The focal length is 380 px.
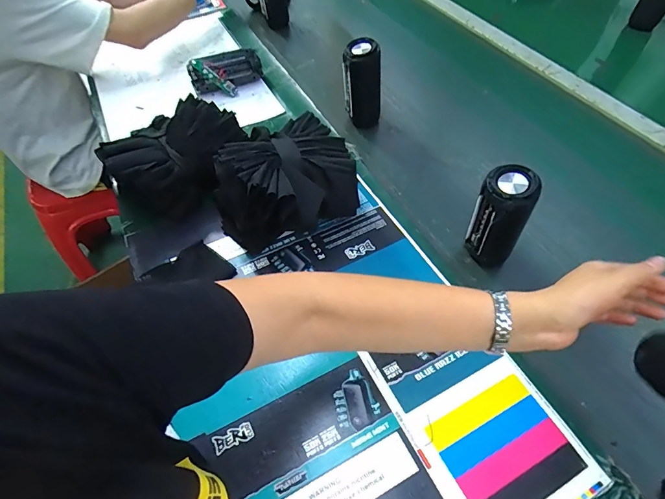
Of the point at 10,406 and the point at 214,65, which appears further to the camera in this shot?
the point at 214,65

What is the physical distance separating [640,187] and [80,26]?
0.95 metres

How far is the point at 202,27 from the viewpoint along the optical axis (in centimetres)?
86.1

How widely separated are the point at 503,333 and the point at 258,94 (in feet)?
2.11

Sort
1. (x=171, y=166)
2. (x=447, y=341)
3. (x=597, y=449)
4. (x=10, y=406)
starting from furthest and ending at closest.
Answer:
(x=171, y=166), (x=597, y=449), (x=447, y=341), (x=10, y=406)

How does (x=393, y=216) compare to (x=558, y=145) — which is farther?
(x=558, y=145)

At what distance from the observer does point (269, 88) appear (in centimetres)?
77.3

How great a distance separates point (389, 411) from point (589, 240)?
409 millimetres

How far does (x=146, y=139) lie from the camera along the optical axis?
1.811ft

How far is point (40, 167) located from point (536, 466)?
1081 millimetres

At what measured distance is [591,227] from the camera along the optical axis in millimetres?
587

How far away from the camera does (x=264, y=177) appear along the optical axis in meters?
0.48

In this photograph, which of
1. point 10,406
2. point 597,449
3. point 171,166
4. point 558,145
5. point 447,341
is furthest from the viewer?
point 558,145

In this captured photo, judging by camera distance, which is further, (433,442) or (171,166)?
(171,166)

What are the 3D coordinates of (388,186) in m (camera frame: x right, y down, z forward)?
(0.092, -0.103, 0.630)

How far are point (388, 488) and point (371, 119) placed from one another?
584 millimetres

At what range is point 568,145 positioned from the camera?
2.151 feet

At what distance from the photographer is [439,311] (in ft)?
1.10

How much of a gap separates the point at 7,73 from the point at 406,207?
74.1 centimetres

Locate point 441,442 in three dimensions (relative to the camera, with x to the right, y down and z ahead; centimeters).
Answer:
(11.5, 20.4, 40.3)

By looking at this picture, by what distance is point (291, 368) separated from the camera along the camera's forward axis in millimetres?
458

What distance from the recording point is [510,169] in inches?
17.73

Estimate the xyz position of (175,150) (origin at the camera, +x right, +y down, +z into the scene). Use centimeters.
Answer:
(-22.8, -14.4, 55.8)
